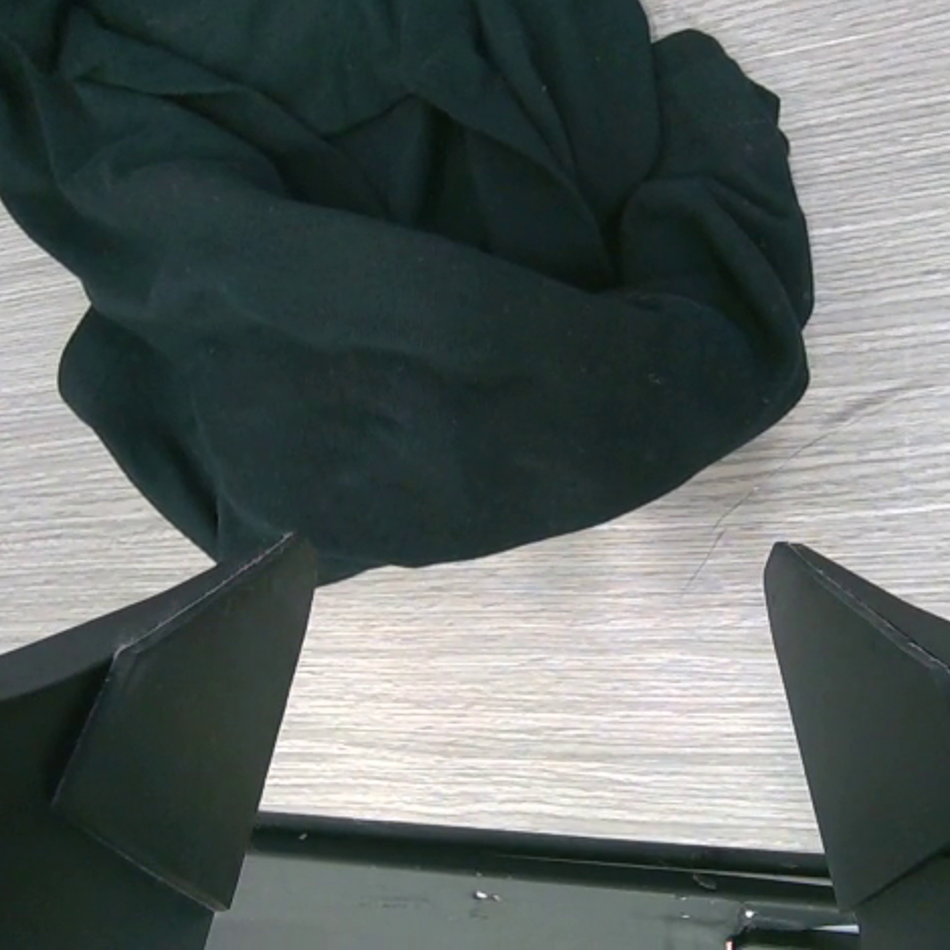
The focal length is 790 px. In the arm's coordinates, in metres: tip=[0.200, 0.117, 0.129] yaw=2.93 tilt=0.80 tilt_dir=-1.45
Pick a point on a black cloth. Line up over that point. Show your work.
Black cloth: pixel (439, 257)
Where the gripper would land: (616, 501)
Offset right in the picture ~ -0.049 m
Offset up in the picture ~ 0.064 m
Picture right, in the arm's axes = (cos(yaw), sin(yaw)) = (cos(2.93), sin(2.93)) = (-0.978, 0.210)
Picture up, in the arm's axes = (-sin(yaw), cos(yaw)) = (-0.210, -0.978)
Move = offset right * picture right + offset up * picture up = -0.049 * (-0.978, 0.210) + 0.064 * (-0.210, -0.978) = (0.034, -0.073) m
Goal = tip + move = (0.200, 0.117) + (0.034, -0.073) = (0.234, 0.044) m
Distance to move = sqrt(0.034**2 + (-0.073)**2) = 0.081 m
Lined up before moving (within 0.02 m)? 0.081 >= 0.02, so no
